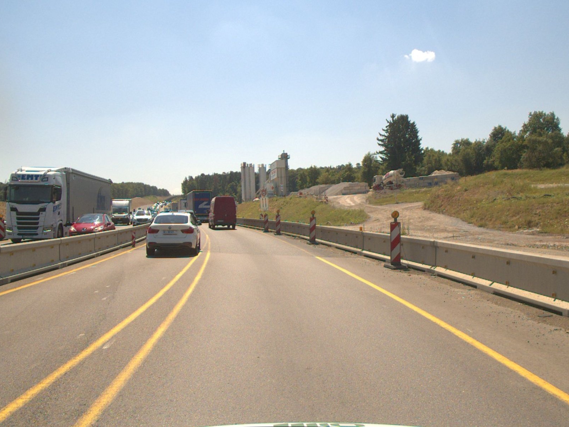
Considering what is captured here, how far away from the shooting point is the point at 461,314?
335 inches

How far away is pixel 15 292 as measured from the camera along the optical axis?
11.6 m

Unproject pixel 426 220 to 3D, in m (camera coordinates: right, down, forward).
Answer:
(12.35, 0.62, 49.93)

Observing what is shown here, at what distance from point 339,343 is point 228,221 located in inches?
1599

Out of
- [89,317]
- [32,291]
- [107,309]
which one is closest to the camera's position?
[89,317]

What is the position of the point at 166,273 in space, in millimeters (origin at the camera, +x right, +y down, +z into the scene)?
(-3015, 1464, 14742)

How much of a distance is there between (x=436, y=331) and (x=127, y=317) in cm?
445

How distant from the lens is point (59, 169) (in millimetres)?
33651

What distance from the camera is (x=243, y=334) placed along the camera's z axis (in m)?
7.27

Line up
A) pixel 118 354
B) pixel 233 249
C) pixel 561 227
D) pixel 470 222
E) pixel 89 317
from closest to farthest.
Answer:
pixel 118 354, pixel 89 317, pixel 233 249, pixel 561 227, pixel 470 222

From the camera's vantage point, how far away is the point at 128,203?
2736 inches

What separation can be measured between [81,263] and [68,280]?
5.17m

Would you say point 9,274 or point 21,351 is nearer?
point 21,351

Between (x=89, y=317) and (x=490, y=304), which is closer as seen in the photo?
(x=89, y=317)

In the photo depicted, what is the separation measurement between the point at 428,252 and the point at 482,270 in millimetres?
3250

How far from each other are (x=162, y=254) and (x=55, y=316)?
497 inches

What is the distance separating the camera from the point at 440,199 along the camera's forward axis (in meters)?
57.2

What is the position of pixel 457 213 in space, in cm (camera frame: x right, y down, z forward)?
(1547, -1, 5135)

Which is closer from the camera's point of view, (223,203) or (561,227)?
(561,227)

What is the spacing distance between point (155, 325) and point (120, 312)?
4.25ft

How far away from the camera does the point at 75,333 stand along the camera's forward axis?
753 centimetres

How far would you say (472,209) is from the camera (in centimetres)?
4900

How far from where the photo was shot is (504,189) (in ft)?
172
